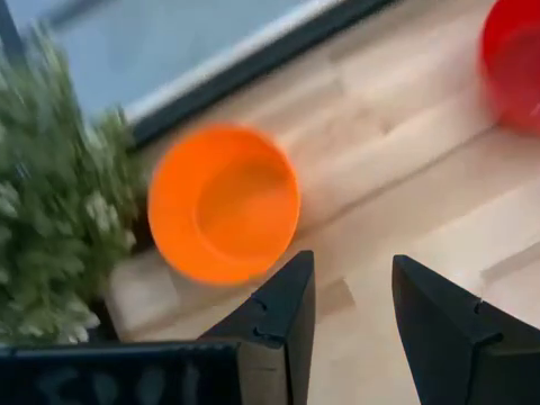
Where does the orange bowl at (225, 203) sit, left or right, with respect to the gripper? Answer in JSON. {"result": "left"}
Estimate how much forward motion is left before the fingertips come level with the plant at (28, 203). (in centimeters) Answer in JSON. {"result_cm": 7.5}
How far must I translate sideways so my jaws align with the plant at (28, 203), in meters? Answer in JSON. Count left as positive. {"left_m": 0.160}
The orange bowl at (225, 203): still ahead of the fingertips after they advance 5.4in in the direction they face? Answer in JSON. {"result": true}
